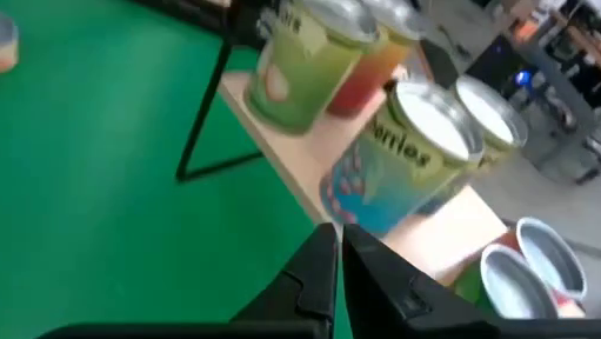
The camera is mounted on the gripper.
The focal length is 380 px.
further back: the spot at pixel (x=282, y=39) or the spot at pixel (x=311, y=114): the spot at pixel (x=311, y=114)
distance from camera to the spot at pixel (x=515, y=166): 277.0cm
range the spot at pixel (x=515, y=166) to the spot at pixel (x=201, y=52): 279.4cm
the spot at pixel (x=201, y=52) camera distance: 58.9cm
